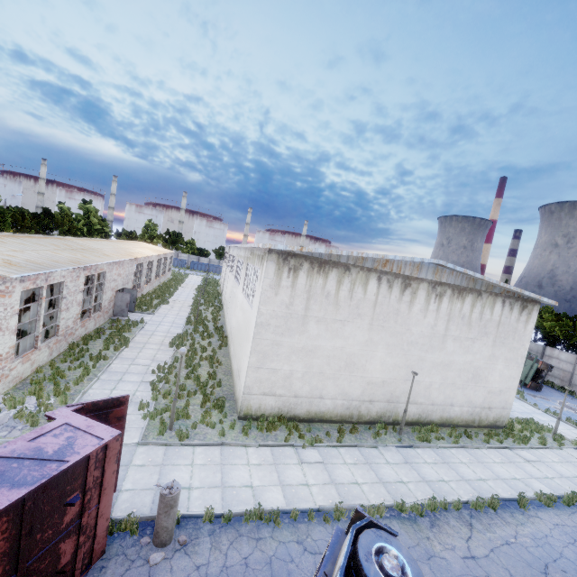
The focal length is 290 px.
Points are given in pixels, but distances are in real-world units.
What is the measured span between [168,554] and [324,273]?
34.7ft

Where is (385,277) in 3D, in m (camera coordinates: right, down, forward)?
(4.73, -0.55, 14.09)

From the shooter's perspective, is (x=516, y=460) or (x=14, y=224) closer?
(x=516, y=460)

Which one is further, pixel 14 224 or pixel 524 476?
pixel 14 224

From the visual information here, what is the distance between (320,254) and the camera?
43.0 feet

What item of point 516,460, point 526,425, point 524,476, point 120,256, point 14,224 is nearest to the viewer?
point 524,476

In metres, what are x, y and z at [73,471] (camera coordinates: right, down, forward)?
(-4.14, 3.53, 5.55)

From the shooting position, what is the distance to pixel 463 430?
53.9 ft

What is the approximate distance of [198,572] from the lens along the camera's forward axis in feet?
22.5

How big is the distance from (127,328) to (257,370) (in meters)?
14.5

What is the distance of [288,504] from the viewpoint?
364 inches

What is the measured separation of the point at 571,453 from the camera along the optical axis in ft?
52.4

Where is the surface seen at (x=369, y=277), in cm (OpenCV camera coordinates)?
(388, -54, 1388)

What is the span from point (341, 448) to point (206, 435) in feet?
19.0

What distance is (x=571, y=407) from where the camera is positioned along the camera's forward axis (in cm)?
2411

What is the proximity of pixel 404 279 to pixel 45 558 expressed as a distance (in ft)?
48.3

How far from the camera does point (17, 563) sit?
4.83 m

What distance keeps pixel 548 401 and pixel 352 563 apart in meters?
28.7

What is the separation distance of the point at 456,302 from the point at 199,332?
1928cm

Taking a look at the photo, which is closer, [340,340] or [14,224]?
[340,340]

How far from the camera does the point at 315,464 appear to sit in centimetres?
1123

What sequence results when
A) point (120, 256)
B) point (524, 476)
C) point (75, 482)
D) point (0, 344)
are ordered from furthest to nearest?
1. point (120, 256)
2. point (524, 476)
3. point (0, 344)
4. point (75, 482)

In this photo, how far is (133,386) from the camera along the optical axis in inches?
571
